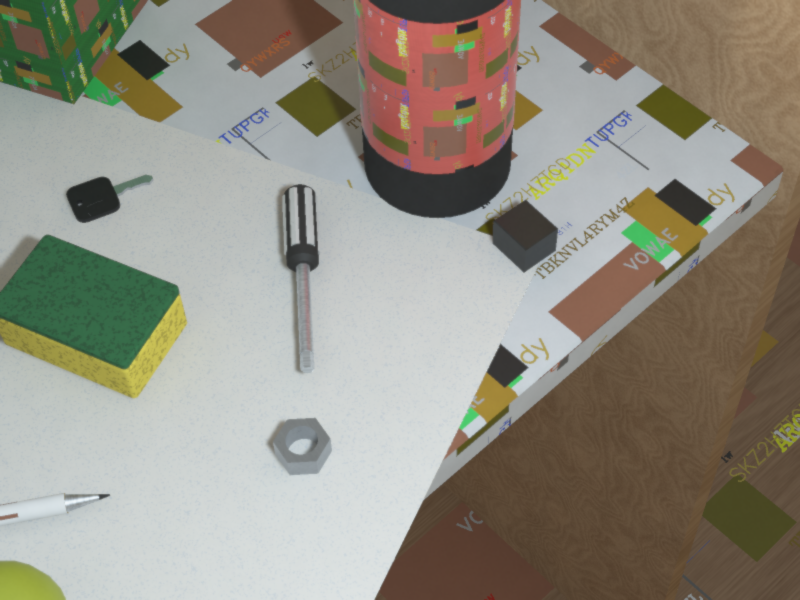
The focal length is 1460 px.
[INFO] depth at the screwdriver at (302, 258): 81.0 cm
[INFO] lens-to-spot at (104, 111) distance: 89.9 cm
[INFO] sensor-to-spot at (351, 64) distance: 91.8 cm
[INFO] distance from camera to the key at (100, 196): 85.6 cm
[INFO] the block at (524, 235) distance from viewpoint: 80.9 cm
